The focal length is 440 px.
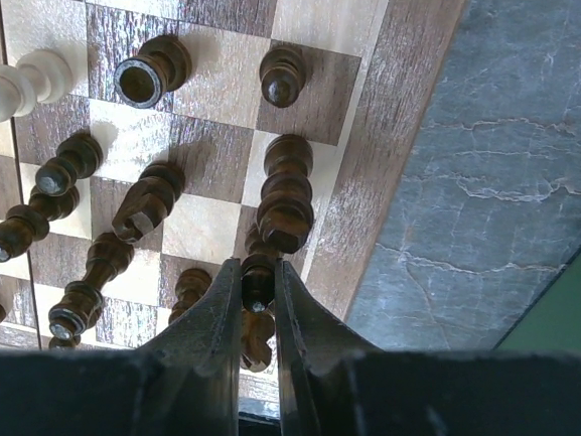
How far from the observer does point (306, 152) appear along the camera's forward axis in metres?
0.151

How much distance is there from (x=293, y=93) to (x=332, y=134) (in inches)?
1.39

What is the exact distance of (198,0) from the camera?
5.22 inches

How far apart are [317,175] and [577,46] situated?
10.3 centimetres

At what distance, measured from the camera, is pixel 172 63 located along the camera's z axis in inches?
5.14

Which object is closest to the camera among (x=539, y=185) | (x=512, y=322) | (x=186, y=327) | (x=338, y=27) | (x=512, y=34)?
(x=186, y=327)

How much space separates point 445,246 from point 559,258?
52 millimetres

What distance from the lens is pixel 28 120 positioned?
153mm

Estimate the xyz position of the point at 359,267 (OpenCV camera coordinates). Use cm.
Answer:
(2.8, 2.0, 18.2)

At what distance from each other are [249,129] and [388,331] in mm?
137

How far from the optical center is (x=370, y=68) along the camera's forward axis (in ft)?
0.465

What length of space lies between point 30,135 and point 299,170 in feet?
0.334

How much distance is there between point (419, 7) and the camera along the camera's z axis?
13.3cm

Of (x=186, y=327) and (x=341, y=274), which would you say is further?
(x=341, y=274)

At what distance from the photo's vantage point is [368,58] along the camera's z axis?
14.0 cm

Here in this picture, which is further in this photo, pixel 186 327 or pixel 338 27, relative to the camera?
pixel 338 27

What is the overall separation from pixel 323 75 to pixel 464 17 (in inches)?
2.26

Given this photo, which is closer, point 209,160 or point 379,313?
point 209,160

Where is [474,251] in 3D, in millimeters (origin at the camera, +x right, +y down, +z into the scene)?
(84, 15, 204)

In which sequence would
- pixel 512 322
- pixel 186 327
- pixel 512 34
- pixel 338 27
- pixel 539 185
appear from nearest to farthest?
1. pixel 186 327
2. pixel 338 27
3. pixel 512 34
4. pixel 539 185
5. pixel 512 322

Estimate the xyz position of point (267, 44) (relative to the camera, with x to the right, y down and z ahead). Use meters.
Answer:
(-0.008, -0.056, 0.139)

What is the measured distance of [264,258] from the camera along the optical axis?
0.146 metres

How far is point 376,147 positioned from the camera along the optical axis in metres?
0.155
